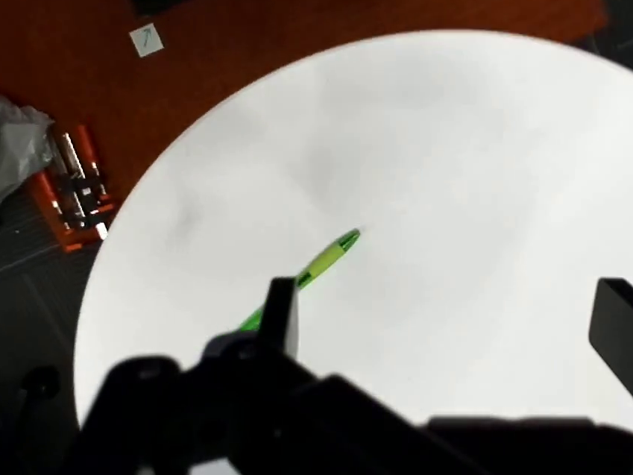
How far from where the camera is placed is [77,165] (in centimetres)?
113.1

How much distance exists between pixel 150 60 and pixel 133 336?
787 mm

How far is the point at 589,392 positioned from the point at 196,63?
0.91 meters

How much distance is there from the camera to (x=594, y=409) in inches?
17.48

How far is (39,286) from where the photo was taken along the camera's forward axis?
1.23m

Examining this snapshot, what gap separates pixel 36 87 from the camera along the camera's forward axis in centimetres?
110.1

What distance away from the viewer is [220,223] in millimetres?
417

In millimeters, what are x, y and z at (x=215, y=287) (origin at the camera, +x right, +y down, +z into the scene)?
(-78, 39, 431)

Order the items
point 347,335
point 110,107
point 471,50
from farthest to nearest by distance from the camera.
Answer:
point 110,107, point 347,335, point 471,50

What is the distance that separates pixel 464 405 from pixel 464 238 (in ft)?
0.47

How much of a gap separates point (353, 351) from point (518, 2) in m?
0.89

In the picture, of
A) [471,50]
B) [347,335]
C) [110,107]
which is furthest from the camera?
[110,107]

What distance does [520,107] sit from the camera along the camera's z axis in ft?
1.28

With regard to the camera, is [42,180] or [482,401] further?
[42,180]

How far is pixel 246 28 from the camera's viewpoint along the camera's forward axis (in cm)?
106.1

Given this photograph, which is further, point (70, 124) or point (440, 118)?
point (70, 124)

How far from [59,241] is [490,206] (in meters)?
1.03

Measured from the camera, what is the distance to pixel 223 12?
1055mm

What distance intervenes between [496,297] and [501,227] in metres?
0.06

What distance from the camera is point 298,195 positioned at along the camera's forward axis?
1.345ft

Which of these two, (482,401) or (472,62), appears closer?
(472,62)

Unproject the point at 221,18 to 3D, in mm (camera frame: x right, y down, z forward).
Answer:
(-181, -421, 1058)

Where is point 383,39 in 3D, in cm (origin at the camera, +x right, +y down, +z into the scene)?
(4.7, -13.9, 38.2)
